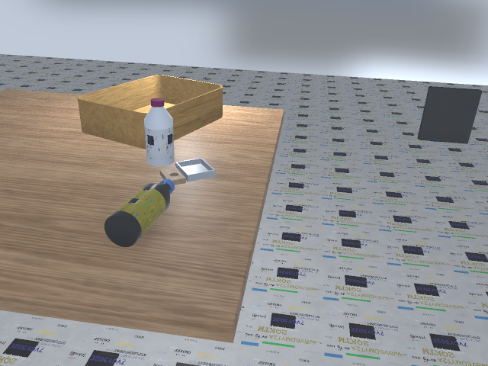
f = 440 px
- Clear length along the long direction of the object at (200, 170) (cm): 7.0 centimeters
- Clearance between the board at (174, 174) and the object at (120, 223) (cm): 5.4 centimeters
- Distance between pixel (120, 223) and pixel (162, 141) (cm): 33.3 centimeters
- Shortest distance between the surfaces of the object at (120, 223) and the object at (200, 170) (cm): 8.5 centimeters
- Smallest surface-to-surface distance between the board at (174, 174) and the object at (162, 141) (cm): 4.3 centimeters
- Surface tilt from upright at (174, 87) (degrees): 0°
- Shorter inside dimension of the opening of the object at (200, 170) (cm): 5.9 centimeters
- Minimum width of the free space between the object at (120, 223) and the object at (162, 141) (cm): 15.7 centimeters
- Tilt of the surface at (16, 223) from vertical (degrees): 90°
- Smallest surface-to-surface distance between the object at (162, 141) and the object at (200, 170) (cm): 2.7 centimeters
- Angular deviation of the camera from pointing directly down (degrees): 64°
